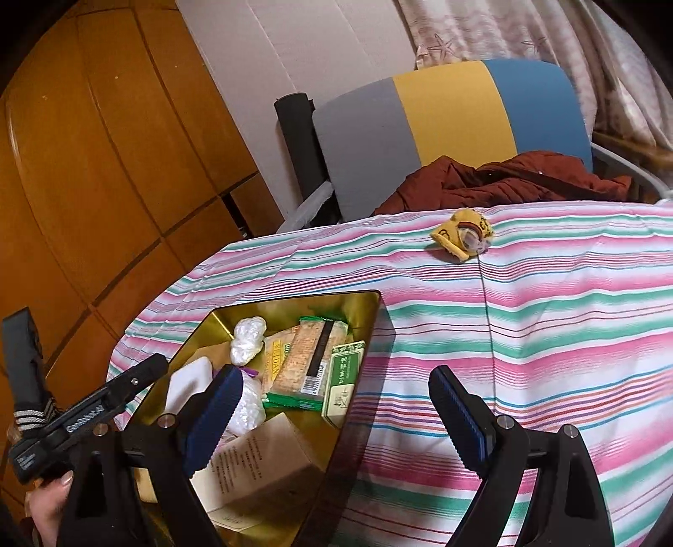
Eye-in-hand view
Q1. Can you tell me which is farther away, the red jacket @ (x=505, y=181) or the small yellow toy @ (x=464, y=235)? Tell me briefly.
A1. The red jacket, it's more distant.

Q2. Please estimate how far the spot at (x=490, y=405) lies from the spot at (x=469, y=117). Use metres. Tell me briefly.
A2. Approximately 0.932 meters.

Q3. Straight-line distance, the small yellow toy @ (x=464, y=235) to the red jacket @ (x=505, y=181)? Use metres. Tell me briefly.
A3. Estimated: 0.312 meters.

Q4. how far is the spot at (x=188, y=99) from the spot at (x=217, y=468) in real life
Use metres. Tell me briefly.
A4. It's about 1.429 meters.

Q5. How far back from the spot at (x=469, y=117) is the spot at (x=188, y=99) along the optical axis? Use metres. Tell me briefly.
A5. Around 0.182 meters deeper.

